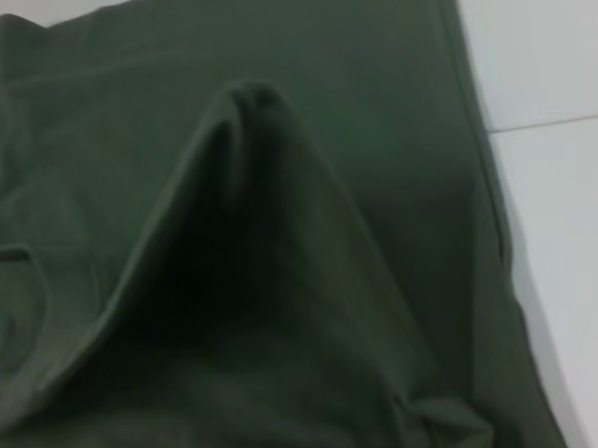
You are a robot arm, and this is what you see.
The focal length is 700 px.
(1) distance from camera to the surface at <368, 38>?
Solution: 39.4 cm
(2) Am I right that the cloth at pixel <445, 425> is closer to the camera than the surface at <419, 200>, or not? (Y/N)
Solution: Y
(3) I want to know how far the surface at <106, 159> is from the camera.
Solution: 40.0 cm
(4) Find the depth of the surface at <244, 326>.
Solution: 28.6 cm
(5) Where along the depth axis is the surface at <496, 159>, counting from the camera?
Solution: 30.5 cm
